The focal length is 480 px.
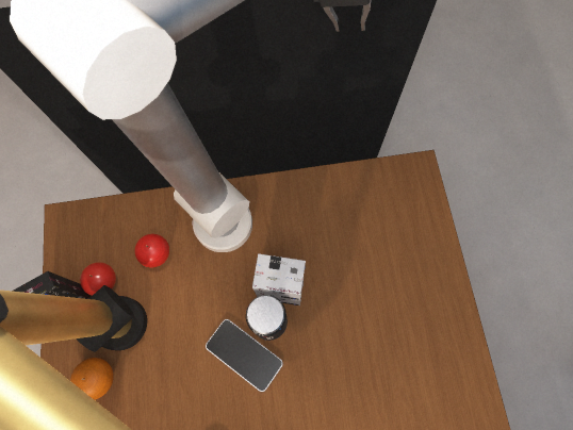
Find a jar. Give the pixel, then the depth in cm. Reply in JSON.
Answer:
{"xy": [266, 317], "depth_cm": 89.3}

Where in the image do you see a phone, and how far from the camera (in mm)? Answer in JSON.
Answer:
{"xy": [244, 354], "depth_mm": 1010}

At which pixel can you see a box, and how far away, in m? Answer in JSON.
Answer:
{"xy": [279, 278], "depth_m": 0.901}

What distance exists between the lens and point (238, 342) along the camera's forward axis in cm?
101.8

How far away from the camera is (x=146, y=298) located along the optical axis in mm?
1058

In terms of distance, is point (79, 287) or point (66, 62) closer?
point (66, 62)

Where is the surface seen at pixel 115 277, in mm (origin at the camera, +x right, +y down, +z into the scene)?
(-373, 136, 1044)

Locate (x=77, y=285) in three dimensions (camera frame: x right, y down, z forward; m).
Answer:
(-0.445, 0.151, 1.017)

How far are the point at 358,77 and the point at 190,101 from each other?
45.4cm

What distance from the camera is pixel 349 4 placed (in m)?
0.75

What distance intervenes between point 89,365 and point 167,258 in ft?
0.88

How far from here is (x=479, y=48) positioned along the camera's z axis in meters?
1.96

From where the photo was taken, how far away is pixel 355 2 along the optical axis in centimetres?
74.4

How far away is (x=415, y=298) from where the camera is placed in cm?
104.7

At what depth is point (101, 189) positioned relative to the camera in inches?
70.89

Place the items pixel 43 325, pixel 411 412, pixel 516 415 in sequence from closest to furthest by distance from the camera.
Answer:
1. pixel 43 325
2. pixel 411 412
3. pixel 516 415

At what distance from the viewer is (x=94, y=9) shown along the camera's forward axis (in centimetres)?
39.9

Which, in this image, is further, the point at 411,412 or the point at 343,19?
the point at 343,19

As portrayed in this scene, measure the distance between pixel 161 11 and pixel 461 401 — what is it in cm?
91.7

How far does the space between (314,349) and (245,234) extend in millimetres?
288
